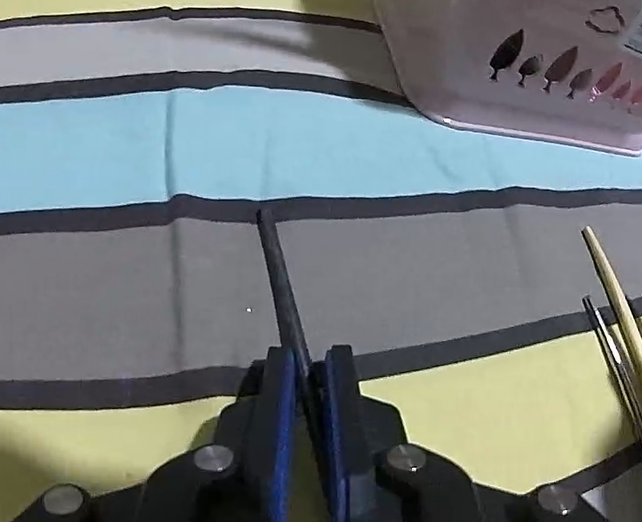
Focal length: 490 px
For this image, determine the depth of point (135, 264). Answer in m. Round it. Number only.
0.13
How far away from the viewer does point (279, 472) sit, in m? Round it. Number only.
0.08
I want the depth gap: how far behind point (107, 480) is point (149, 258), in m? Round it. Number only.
0.03
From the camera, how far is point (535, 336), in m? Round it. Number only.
0.15
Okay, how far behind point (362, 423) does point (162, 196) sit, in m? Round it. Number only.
0.05
